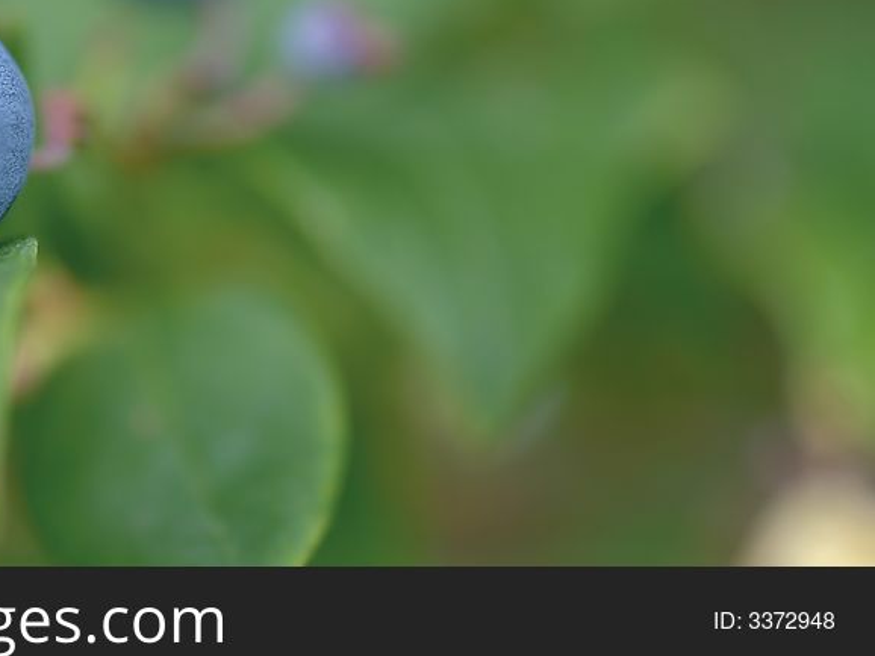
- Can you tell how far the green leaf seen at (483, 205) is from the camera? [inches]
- About 4.7 inches.
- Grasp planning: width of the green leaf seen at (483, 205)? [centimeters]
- About 1.8 centimeters across.
